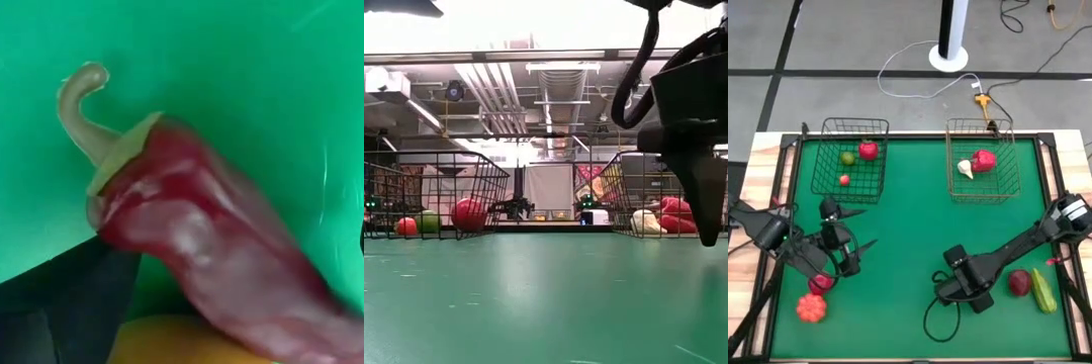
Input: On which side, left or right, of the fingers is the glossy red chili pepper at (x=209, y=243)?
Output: Left.
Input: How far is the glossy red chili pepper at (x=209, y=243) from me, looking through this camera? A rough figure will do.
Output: Around 3 inches.
